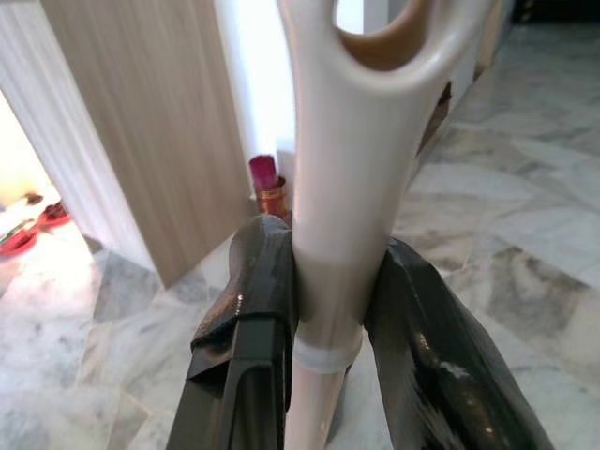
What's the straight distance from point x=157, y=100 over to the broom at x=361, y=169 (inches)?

about 41.3 inches

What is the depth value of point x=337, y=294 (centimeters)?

about 8.3 centimeters

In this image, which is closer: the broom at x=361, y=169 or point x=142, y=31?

the broom at x=361, y=169

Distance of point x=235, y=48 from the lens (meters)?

about 1.103 meters

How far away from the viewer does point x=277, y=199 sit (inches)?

about 47.0 inches

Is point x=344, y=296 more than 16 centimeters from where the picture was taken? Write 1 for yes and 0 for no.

0

